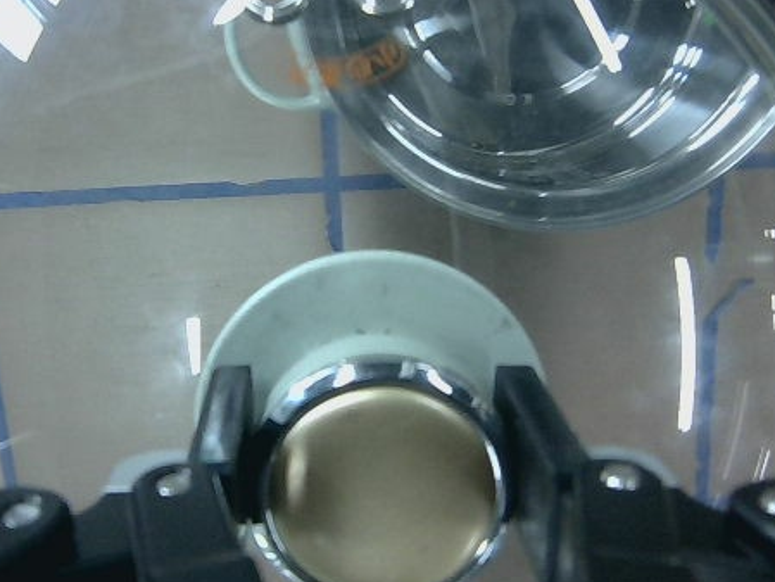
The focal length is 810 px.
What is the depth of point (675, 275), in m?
0.507
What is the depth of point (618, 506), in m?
0.103
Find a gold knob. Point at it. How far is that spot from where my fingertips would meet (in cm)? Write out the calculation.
Where the fingertips would meet: pixel (376, 411), depth ≈ 15.9 cm
Gold knob: pixel (384, 482), depth ≈ 12.9 cm
Forward = object depth - fingertip depth = 12.9 - 15.9 = -3.0 cm
Right of the fingertips ≈ -0.1 cm
Down from the fingertips ≈ 0.4 cm
Straight-line distance = sqrt(forward^2 + right^2 + down^2) = sqrt((-3.0)^2 + (-0.1)^2 + 0.4^2) = 3.0 cm
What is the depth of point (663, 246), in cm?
50.4
